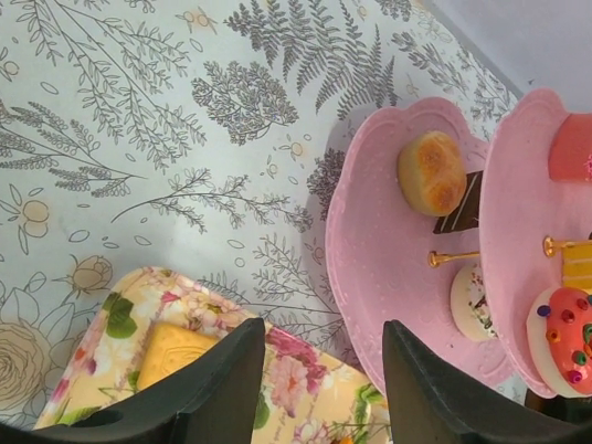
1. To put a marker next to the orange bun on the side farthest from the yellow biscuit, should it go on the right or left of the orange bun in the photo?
right
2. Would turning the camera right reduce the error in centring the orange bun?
yes
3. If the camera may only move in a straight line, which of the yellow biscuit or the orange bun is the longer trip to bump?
the orange bun
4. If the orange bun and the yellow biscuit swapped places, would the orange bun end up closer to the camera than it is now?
yes
